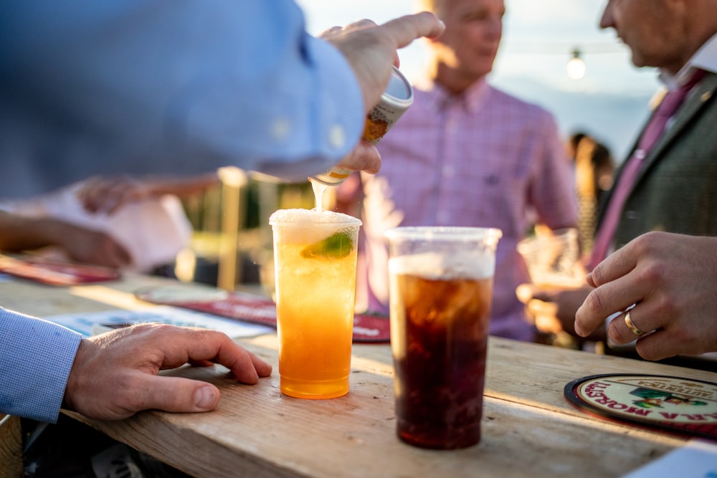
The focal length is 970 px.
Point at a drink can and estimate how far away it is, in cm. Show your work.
Position in the image: (377, 121)
Endpoints: (328, 184), (407, 79)
Span in the image = √((407 - 328)² + (184 - 79)²) = 131 px
True span ≈ 10.5 cm
Distance from the camera = focal length · true span / span in the image = 970 · 10.5 / 131 = 77.7 cm
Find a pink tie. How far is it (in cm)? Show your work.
Position in the image: (635, 167)
Endpoints: (589, 267), (698, 69)
Span in the image = √((698 - 589)² + (267 - 69)²) = 226 px
True span ≈ 30.4 cm
Distance from the camera = focal length · true span / span in the image = 970 · 30.4 / 226 = 130.5 cm
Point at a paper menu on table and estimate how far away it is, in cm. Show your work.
Position in the image: (159, 317)
Endpoints: (45, 317), (273, 330)
Span in the image = √((273 - 45)² + (330 - 317)²) = 228 px
True span ≈ 24.0 cm
Distance from the camera = focal length · true span / span in the image = 970 · 24.0 / 228 = 102.1 cm
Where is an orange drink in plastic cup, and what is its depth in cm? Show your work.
Position in the image: (315, 299)
Endpoints: (313, 211), (315, 398)
Span in the image = √((315 - 313)² + (398 - 211)²) = 187 px
True span ≈ 14.7 cm
Distance from the camera = focal length · true span / span in the image = 970 · 14.7 / 187 = 76.3 cm
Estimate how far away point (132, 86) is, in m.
0.62
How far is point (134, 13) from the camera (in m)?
0.62
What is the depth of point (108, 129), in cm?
62.5
